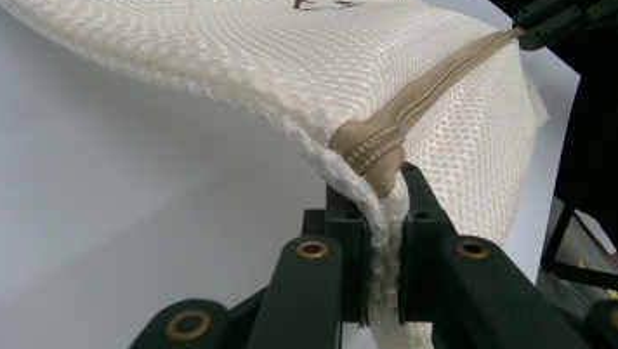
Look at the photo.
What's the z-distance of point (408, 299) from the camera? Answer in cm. About 7.7cm.
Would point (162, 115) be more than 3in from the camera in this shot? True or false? True.
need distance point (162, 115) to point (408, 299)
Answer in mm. About 109mm.
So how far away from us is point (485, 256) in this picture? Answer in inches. About 2.6in.
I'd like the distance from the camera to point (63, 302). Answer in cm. About 9.9cm.
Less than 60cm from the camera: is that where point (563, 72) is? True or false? True.
